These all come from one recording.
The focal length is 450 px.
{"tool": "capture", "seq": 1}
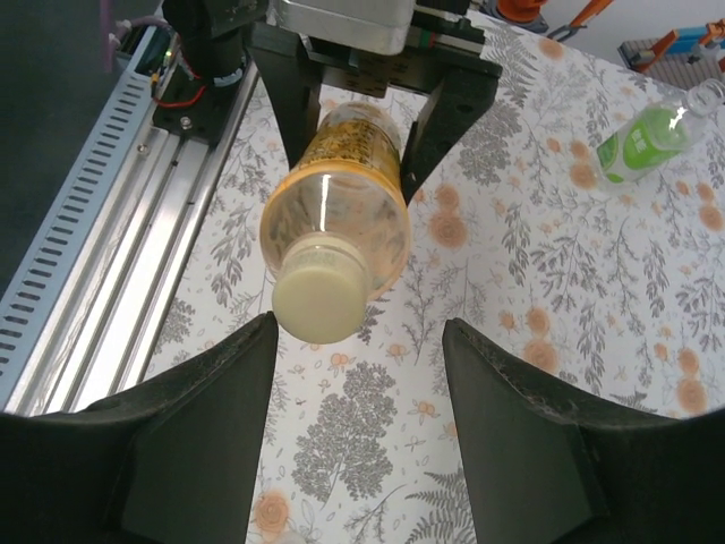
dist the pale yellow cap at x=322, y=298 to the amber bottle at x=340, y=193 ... 4.6 centimeters
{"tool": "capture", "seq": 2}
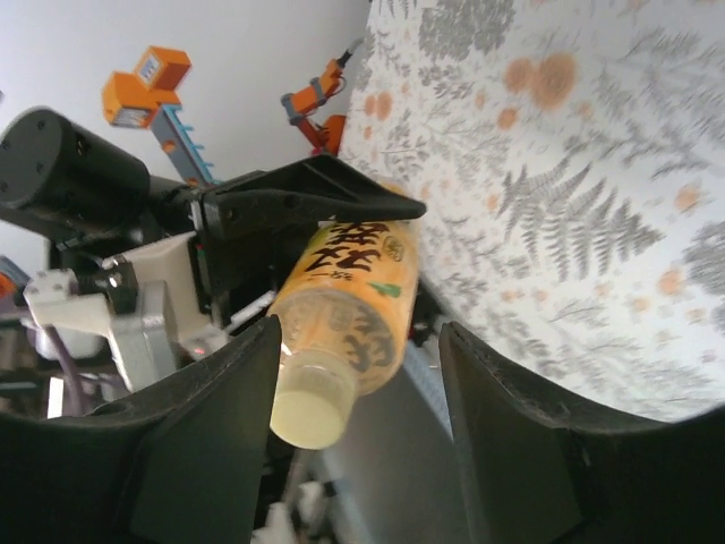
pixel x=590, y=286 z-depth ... 36.4 centimeters
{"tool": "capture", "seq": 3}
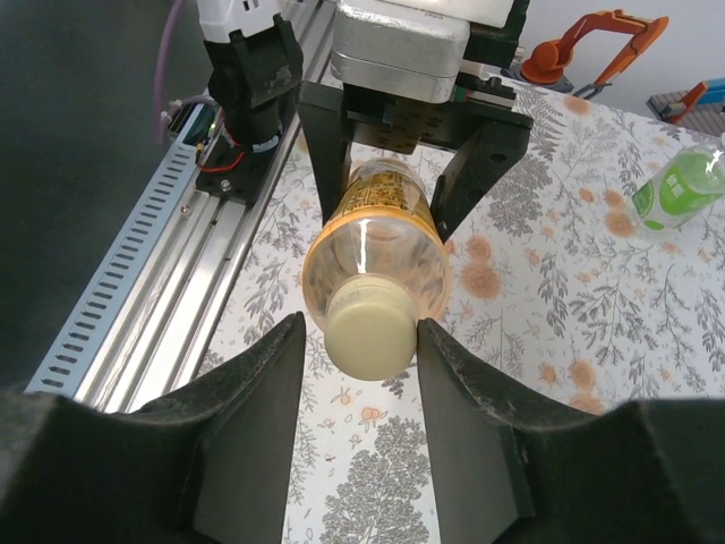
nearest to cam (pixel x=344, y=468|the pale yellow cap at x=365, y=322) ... the pale yellow cap at x=365, y=322
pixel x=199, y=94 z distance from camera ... 57.6 centimeters
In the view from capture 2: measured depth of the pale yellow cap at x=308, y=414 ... 15.4 centimeters
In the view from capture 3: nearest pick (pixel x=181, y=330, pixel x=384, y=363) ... pixel x=384, y=363
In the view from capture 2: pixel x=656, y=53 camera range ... 30.8 centimeters
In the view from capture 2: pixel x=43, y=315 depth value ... 18.7 centimeters
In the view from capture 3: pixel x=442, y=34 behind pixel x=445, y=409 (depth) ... 4.4 centimeters
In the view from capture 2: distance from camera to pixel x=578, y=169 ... 36.7 centimeters
